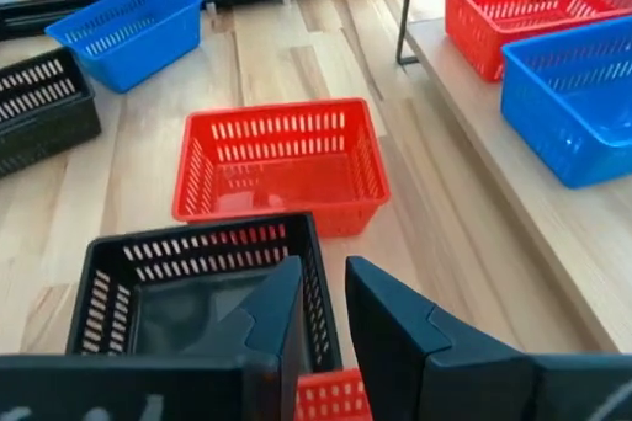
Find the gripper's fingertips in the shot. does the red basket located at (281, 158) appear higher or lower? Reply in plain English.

In the shot, the red basket located at (281, 158) appears higher than the gripper's fingertips.

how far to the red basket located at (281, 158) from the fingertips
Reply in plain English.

From the end effector fingertips to the red basket located at (281, 158) it is 269 mm.

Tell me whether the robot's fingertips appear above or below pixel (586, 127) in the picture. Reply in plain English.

The robot's fingertips appear below pixel (586, 127) in the picture.

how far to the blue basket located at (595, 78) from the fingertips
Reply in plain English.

From the end effector fingertips to the blue basket located at (595, 78) it is 341 mm.

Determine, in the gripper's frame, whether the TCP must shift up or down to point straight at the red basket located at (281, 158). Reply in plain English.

In the gripper frame, pointing straight at the red basket located at (281, 158) requires the gripper to move down.

